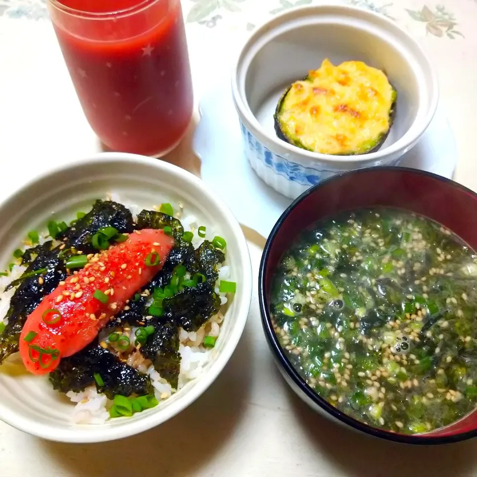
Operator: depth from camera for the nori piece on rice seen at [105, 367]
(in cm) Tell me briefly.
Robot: Somewhere near 31.2 centimetres.
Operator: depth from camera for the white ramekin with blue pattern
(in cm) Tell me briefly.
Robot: Somewhere near 39.1 centimetres.
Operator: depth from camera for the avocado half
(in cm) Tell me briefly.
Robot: Somewhere near 35.7 centimetres.
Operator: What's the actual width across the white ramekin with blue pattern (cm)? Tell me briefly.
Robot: 10.1 centimetres wide.
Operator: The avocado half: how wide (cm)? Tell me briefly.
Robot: Something like 6.2 centimetres.
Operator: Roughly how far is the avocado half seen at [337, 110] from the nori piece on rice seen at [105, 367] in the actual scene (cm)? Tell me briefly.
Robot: They're about 16.8 centimetres apart.
